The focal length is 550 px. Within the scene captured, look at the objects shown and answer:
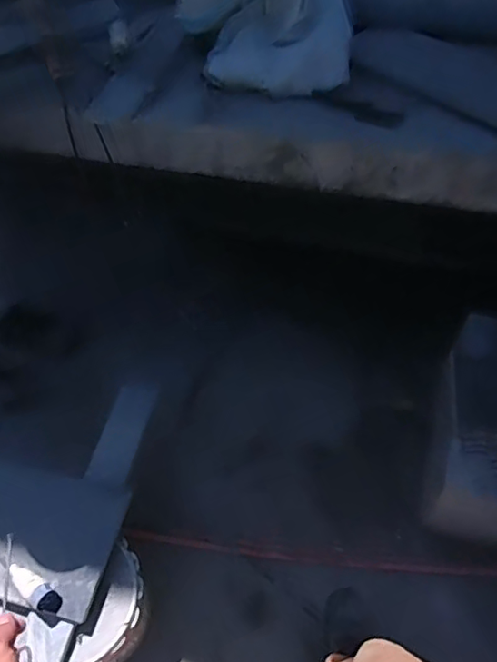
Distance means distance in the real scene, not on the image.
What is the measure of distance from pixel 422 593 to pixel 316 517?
0.315 m

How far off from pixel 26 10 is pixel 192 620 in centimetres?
155.1

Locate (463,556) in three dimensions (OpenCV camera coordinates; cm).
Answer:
(53.4, 56.0, 132.0)

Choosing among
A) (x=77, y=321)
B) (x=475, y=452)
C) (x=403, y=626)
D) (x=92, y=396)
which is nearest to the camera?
(x=475, y=452)

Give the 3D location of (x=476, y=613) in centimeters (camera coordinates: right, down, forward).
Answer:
(54.7, 67.8, 126.4)

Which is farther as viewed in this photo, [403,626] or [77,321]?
[77,321]

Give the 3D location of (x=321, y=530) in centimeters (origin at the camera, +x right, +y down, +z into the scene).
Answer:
(19.1, 52.7, 140.1)

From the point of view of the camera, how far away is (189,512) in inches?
55.09

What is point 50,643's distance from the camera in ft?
3.455

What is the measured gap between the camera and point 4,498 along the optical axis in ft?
3.997

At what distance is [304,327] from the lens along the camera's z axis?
5.588 feet

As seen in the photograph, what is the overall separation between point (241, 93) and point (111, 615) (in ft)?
3.748

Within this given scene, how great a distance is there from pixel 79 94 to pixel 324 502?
3.787 ft

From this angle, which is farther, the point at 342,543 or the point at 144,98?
the point at 342,543

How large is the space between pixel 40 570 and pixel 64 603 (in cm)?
9.6

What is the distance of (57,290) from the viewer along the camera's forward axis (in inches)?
63.99

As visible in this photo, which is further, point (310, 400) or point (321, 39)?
point (310, 400)

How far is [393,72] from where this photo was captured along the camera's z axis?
1338mm

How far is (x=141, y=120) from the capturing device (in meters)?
1.214

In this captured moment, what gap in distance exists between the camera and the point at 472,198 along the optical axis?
1.170 metres

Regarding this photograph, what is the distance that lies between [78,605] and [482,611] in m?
0.934

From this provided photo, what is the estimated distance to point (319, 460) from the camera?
58.84 inches

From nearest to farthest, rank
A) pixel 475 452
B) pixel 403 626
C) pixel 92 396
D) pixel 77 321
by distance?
pixel 475 452 → pixel 403 626 → pixel 92 396 → pixel 77 321
